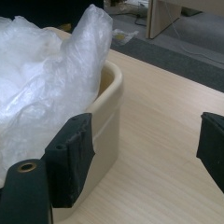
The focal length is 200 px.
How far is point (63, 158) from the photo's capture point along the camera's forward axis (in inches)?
2.73

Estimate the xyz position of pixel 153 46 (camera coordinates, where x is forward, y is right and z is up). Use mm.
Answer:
(1687, 353, 555)

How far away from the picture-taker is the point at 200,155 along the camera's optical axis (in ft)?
0.314

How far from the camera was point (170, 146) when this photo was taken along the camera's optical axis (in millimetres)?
321

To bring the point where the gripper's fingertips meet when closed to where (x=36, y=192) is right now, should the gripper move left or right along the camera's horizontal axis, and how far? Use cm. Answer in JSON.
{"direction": "left", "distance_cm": 3.8}

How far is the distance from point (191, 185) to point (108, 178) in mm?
119

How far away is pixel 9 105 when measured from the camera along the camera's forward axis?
0.593ft

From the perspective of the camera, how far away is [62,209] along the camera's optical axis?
0.242 meters

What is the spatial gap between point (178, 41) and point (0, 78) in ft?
5.811

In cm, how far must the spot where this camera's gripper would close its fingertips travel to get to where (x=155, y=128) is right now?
24.3

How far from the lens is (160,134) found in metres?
0.337

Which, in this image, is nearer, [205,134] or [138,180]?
[205,134]

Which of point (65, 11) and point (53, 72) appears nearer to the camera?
point (53, 72)

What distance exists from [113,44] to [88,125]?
1.731 m

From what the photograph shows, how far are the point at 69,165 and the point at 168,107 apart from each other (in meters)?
0.330

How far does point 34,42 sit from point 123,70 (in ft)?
0.811

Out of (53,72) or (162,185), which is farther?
(162,185)

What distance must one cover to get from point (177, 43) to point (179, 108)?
4.994 ft

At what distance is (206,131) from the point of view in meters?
0.089

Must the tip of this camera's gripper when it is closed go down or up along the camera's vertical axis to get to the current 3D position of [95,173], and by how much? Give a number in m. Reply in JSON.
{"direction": "down", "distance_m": 0.068}

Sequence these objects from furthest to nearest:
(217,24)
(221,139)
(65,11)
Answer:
(217,24) > (65,11) > (221,139)

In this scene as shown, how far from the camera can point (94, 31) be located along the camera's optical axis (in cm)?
17.7

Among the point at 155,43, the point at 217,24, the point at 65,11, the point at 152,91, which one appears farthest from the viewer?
the point at 217,24

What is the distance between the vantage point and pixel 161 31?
182.5cm

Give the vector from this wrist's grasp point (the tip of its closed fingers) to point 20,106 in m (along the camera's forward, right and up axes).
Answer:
(0.067, -0.094, 0.013)

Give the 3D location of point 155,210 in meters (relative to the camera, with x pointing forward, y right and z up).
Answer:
(0.260, 0.057, -0.129)

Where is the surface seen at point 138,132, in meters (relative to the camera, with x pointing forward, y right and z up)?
(0.341, 0.046, -0.036)
